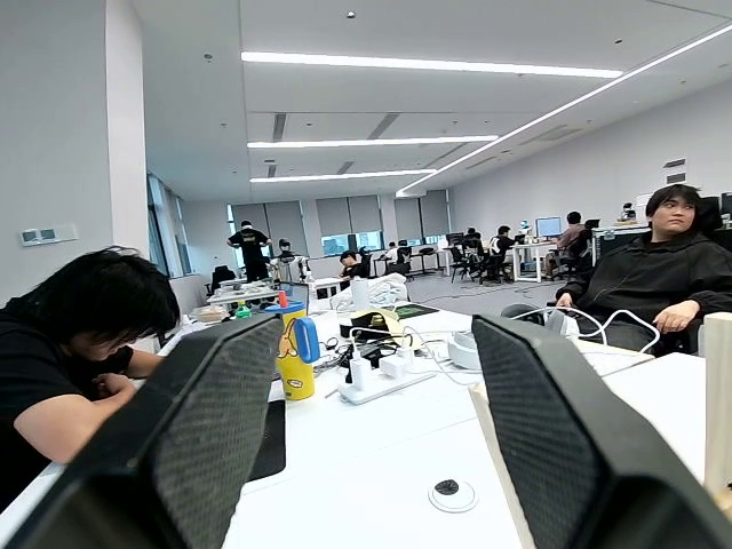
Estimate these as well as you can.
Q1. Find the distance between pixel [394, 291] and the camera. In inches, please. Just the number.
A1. 71.9

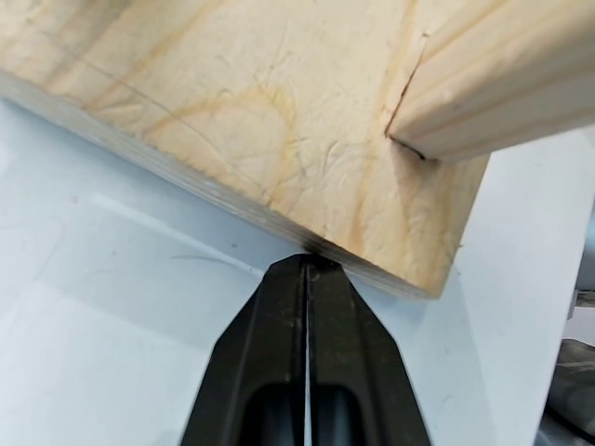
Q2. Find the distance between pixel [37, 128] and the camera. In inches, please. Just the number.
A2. 3.2

